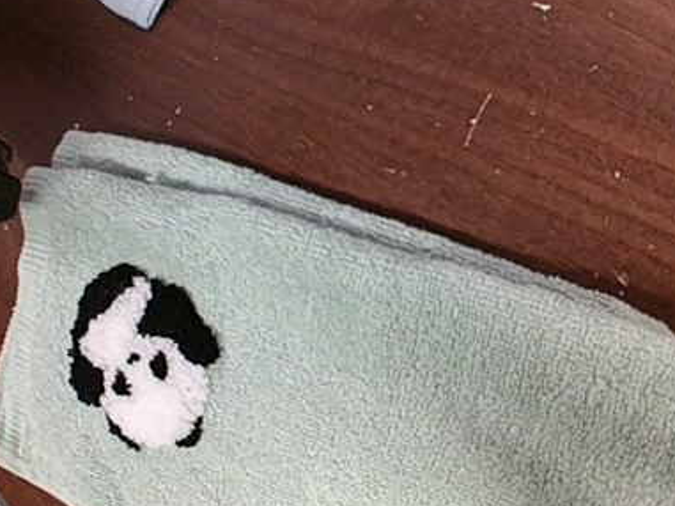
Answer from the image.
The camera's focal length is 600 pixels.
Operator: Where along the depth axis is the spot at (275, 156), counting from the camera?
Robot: 20.2 centimeters.
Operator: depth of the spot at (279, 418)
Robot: 17.6 centimeters.
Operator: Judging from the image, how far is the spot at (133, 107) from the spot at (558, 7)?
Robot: 16.7 centimeters.
